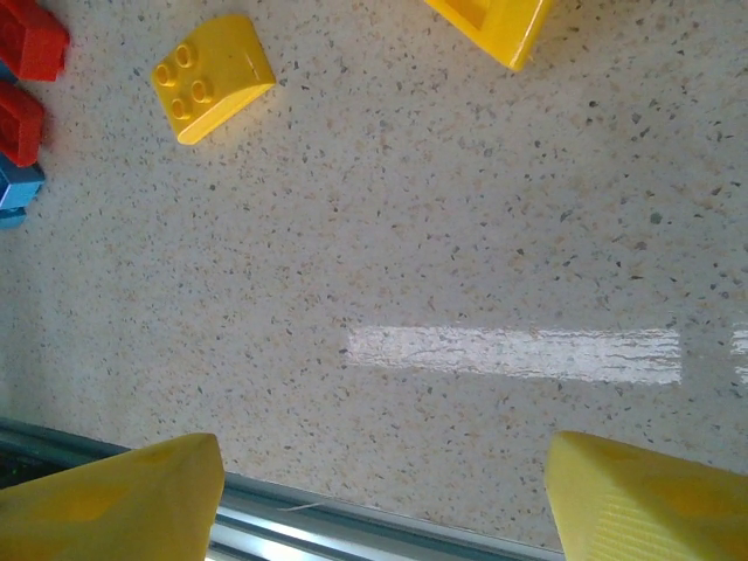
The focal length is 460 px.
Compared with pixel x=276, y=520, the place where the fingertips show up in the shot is higher.
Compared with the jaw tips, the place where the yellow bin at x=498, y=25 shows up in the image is higher.
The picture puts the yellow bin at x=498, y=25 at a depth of 0.123 m.
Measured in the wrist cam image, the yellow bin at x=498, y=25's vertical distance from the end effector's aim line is 0.081 m up.
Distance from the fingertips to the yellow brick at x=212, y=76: 0.178 m.
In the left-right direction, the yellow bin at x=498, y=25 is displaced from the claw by 0.032 m to the right.
